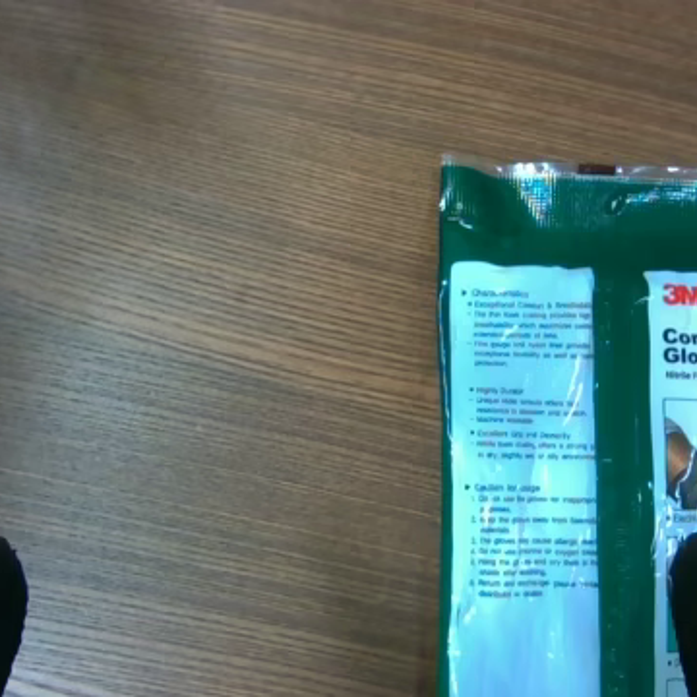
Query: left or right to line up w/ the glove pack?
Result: Right.
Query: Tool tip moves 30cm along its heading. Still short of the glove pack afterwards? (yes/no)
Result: No.
